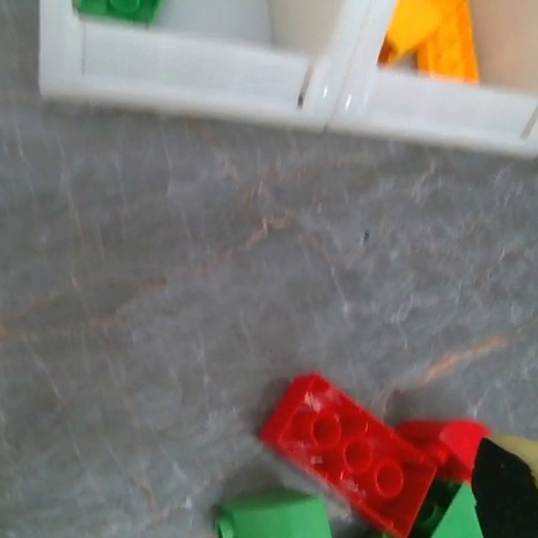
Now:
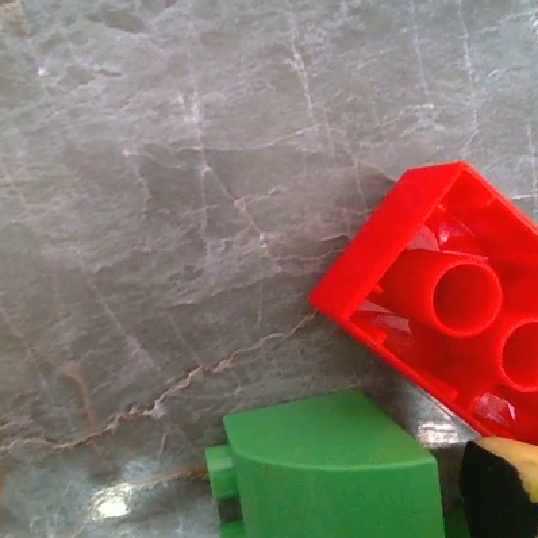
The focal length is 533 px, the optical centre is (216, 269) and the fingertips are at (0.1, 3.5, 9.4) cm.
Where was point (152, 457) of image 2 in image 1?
[185, 531]
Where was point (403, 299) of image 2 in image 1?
[300, 433]
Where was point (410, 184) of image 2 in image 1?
[298, 382]
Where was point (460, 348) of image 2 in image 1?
[327, 454]
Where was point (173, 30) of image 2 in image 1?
[191, 317]
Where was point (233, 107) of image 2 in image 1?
[218, 350]
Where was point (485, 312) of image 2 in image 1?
[335, 438]
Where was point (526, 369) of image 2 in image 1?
[356, 463]
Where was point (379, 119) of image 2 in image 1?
[282, 353]
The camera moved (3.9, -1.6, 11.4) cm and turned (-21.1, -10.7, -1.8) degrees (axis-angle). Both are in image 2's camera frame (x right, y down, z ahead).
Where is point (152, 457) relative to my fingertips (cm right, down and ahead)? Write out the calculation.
Match in image 1: (185, 531)
Lens distortion: small
Corrected for the turn = (185, 531) rotated by (21.1, 10.7, 1.8) degrees = (280, 317)
Disparity in y = 317 − 457 = -140 px
Pixels from centre = 317 − 269 = 48 px
Depth = (focal length × move down − pixels from centre × move ahead) / disparity = (533 × (-1.6) − 48 × 11.4) / (-140) = (-852.8 − 547.2) / (-140) = -1400 / (-140) = 10.0 cm
Right of the camera = (x − centre x) × depth / focal length = (152 − 216) × 10.0 / 533 = -1.2 cm
Down from the camera = (y − centre y) × depth / focal length = (457 − 269) × 10.0 / 533 = 3.5 cm
From the fingertips = (right, down, depth) − fingertips = (-1.2, 3.5, 10.0) − (0.1, 3.5, 9.4) = (-1.3, 0.0, 0.6) cm
Is that point where the fingertips would close? maybe
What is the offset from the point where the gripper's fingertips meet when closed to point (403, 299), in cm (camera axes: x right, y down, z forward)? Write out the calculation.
Match in image 1: (300, 433)
Lens distortion: too large to triangulate
Estimated depth ≈ 8.8 cm
Right of the camera = (x − centre x) × depth / focal length = (403 − 216) × 8.8 / 533 = 3.1 cm
Down from the camera = (y − centre y) × depth / focal length = (299 − 269) × 8.8 / 533 = 0.5 cm
From the fingertips = (right, down, depth) − fingertips = (3.1, 0.5, 8.8) − (0.1, 3.5, 9.4) = (3.0, -3.0, -0.6) cm
Is that point where the fingertips would close? no
